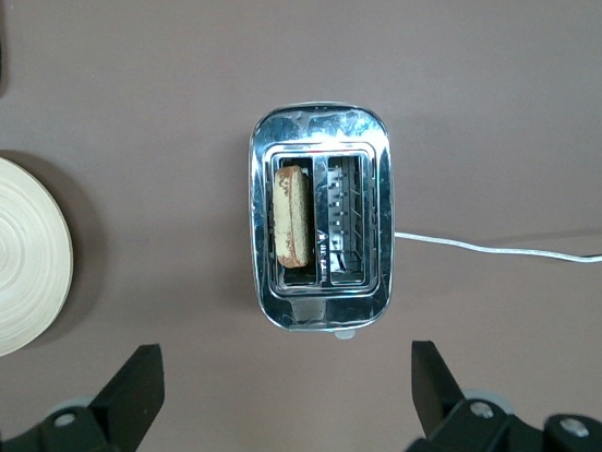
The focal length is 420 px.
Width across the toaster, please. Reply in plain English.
About 155 mm, judging by the image.
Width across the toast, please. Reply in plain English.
About 37 mm, judging by the image.
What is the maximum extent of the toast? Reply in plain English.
That's around 109 mm.
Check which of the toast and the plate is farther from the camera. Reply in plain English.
The plate.
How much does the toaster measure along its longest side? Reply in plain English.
I'd say 248 mm.
